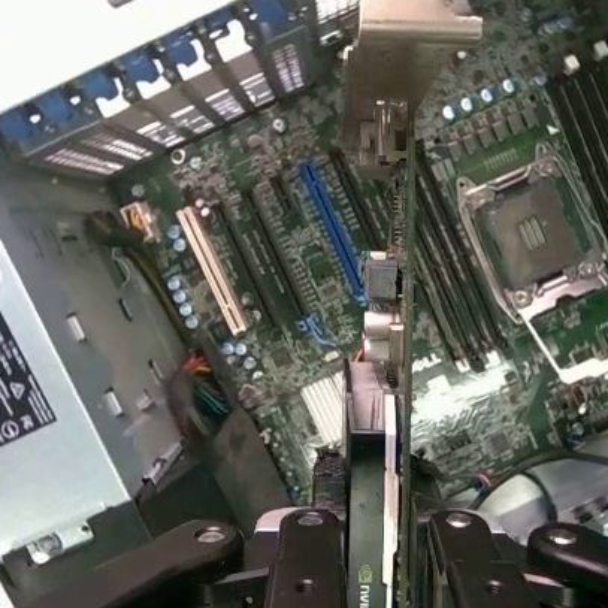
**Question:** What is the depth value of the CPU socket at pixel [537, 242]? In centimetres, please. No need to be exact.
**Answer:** 38

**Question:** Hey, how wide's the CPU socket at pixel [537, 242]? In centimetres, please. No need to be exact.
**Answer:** 8

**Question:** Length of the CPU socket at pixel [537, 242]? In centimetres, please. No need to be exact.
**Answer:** 14

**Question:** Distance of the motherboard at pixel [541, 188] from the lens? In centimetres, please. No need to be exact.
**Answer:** 38

